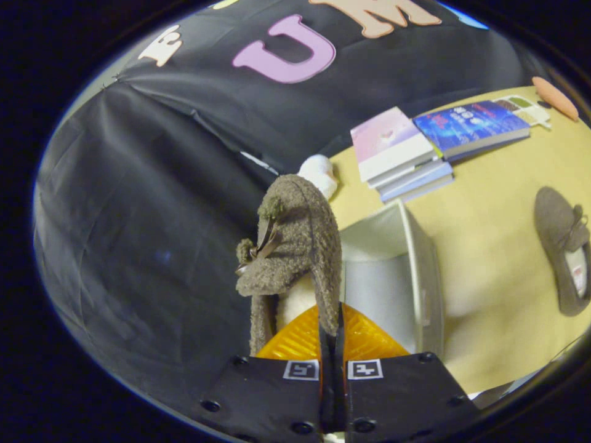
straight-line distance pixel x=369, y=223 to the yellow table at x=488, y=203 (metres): 0.239
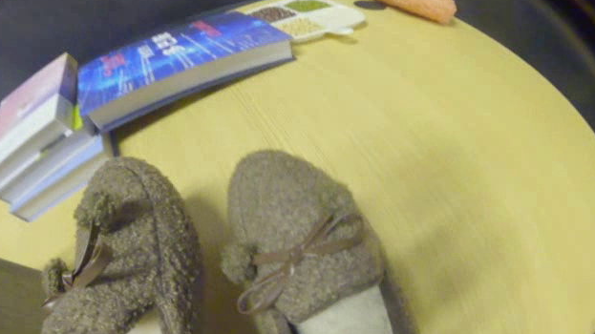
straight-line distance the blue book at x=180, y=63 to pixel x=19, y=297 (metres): 0.322
